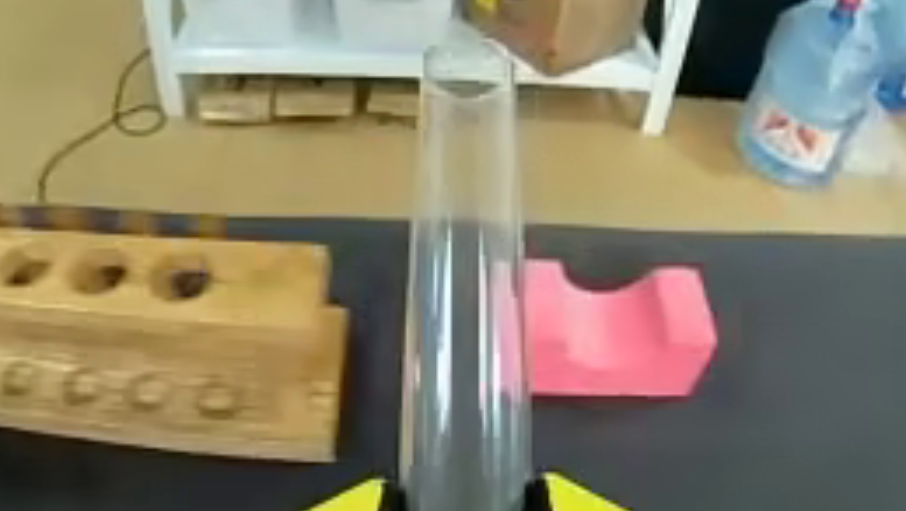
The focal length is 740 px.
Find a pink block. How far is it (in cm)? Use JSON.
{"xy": [613, 327], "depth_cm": 30.3}
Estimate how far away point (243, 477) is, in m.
0.259
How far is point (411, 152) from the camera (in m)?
1.603
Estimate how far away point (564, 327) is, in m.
0.283
